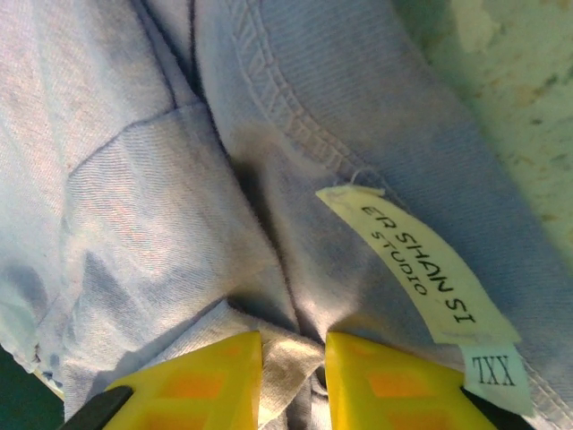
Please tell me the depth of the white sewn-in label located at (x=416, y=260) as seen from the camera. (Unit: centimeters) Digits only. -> 6.3
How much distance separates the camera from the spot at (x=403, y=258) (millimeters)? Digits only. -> 66
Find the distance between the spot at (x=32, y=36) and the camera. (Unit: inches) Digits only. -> 2.8
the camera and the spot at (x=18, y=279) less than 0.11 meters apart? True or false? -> False
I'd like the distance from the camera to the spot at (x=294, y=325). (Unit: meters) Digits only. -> 0.090
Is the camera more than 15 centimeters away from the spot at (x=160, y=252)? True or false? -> False
